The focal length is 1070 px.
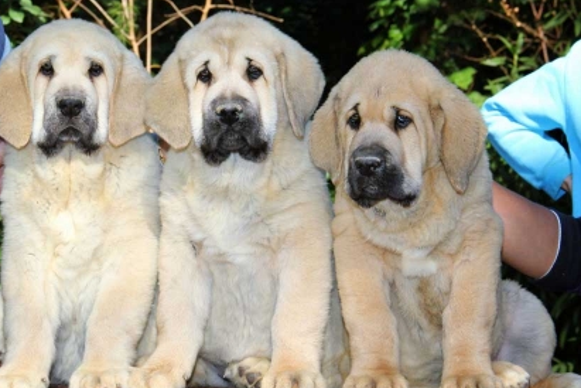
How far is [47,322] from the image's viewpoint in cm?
388

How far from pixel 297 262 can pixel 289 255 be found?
50mm

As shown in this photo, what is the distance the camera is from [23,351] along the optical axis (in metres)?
3.71

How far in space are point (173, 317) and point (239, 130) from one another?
0.75 m

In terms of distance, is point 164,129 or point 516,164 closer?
point 164,129

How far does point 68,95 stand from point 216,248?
2.64ft

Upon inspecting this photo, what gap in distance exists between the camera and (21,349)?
372 cm

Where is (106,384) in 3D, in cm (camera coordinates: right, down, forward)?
(-61, 64, 354)

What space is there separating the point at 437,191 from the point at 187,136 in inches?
38.6

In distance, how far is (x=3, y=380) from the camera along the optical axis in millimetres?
3477

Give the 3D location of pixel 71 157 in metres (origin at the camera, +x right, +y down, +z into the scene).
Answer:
(-0.85, -0.14, 4.12)

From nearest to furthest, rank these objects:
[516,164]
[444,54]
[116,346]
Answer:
[116,346] → [516,164] → [444,54]

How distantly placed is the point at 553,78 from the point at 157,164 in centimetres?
220

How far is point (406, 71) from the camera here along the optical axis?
4127 mm

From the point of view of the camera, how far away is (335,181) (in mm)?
4085

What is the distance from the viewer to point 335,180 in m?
4.10

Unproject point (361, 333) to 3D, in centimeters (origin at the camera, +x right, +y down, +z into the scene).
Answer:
(25, 49, 375)

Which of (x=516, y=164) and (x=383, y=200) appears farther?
(x=516, y=164)

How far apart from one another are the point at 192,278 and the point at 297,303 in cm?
44

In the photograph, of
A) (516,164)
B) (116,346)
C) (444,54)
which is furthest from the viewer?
(444,54)

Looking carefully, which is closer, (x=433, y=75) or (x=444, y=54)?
(x=433, y=75)

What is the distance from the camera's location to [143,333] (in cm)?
407

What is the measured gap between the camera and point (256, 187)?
409cm
